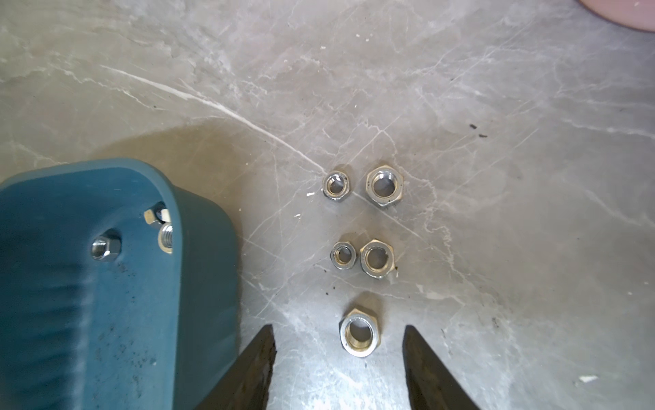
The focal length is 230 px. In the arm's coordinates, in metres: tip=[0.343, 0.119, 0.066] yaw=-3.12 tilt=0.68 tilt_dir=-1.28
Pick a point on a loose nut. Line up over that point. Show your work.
Loose nut: pixel (360, 331)
Where the gripper would land: (352, 309)
Offset right in the picture ≈ 0.004 m
Offset up in the picture ≈ -0.013 m
Picture right, in the arm's axes = (cos(yaw), sin(yaw)) = (cos(-3.12), sin(-3.12)) = (-1.000, -0.022)
Picture up, in the arm's axes = (-sin(yaw), cos(yaw)) = (0.022, -1.000)
Move = offset right · picture right + offset up · picture up = 0.004 · (-1.000, -0.022) + (-0.013) · (0.022, -1.000) = (-0.004, 0.013) m
Target = tip + move = (0.343, 0.119) + (-0.004, 0.013) = (0.339, 0.132) m
Distance to move = √((-0.004)² + 0.013²) = 0.014 m
Lined up before the move (within 0.02 m)? 0.014 < 0.02, so yes
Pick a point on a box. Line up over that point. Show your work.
Box: pixel (89, 319)
Where the gripper would land: (352, 309)
Offset right in the picture ≈ -0.214 m
Offset up in the picture ≈ -0.018 m
Picture right, in the arm's axes = (cos(yaw), sin(yaw)) = (cos(-3.12), sin(-3.12)) = (-1.000, -0.022)
Picture up, in the arm's axes = (-sin(yaw), cos(yaw)) = (0.022, -1.000)
Move = offset right · picture right + offset up · picture up = -0.214 · (-1.000, -0.022) + (-0.018) · (0.022, -1.000) = (0.214, 0.023) m
Target = tip + move = (0.343, 0.119) + (0.214, 0.023) = (0.557, 0.142) m
Distance to move = √(0.214² + 0.023²) = 0.215 m
Lined up before the move (within 0.02 m)? 0.215 ≥ 0.02, so no
